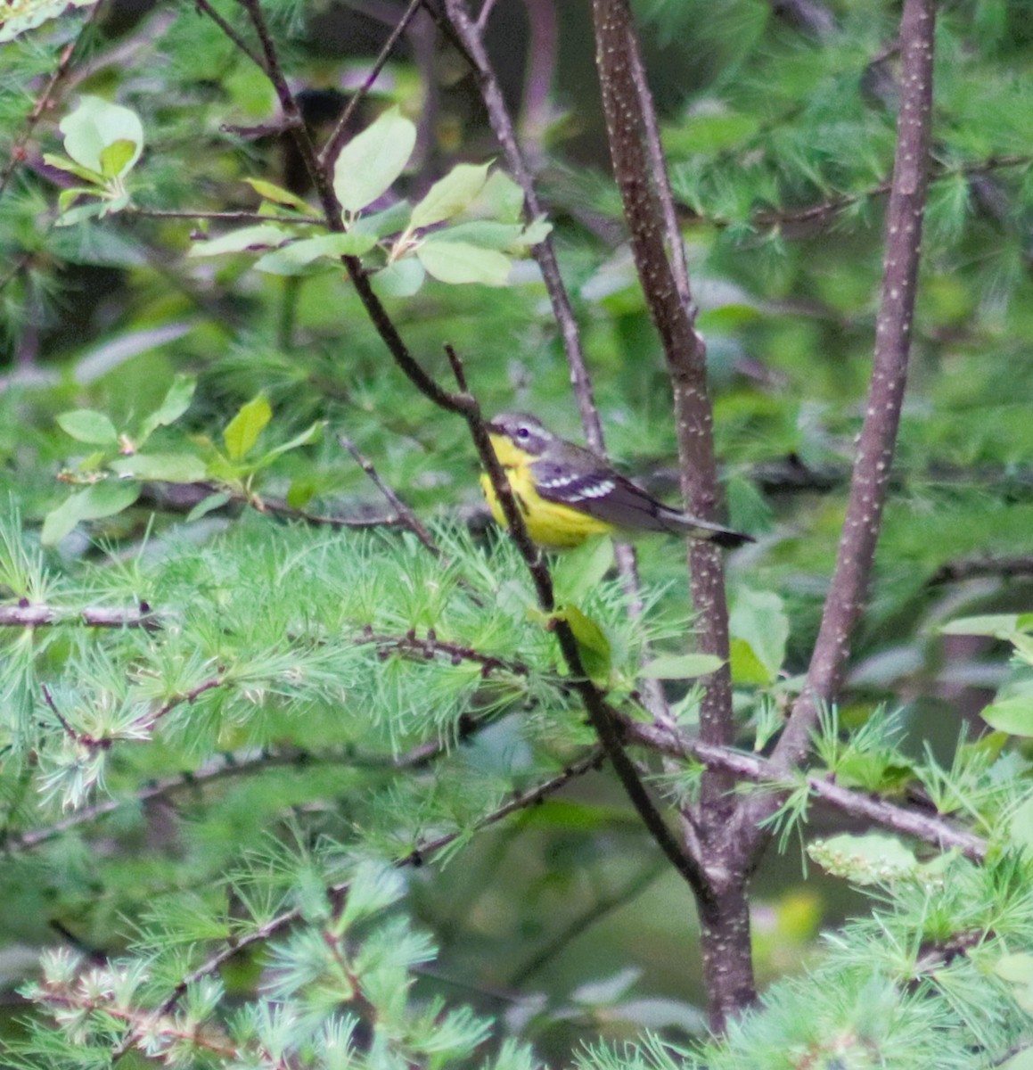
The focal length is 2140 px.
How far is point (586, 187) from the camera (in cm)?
144.7
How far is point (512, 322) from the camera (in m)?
1.44
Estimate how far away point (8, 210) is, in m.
1.34
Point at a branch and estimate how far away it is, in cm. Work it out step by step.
Position in the image: (405, 860)
Edge pixels: (160, 1008), (600, 754)
Size in pixels = √((600 - 160)² + (1008 - 754)²) = 508 px
True size ≈ 24.4 cm
Distance from the camera = focal length · true size / size in pixels = 2140 · 24.4 / 508 = 102.8 cm
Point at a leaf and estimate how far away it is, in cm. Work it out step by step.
Position in the image: (312, 252)
Edge pixels: (255, 267), (375, 239)
Size in pixels = √((375 - 255)² + (267 - 239)²) = 123 px
True size ≈ 4.8 cm
Distance from the camera = focal length · true size / size in pixels = 2140 · 4.8 / 123 = 83.5 cm
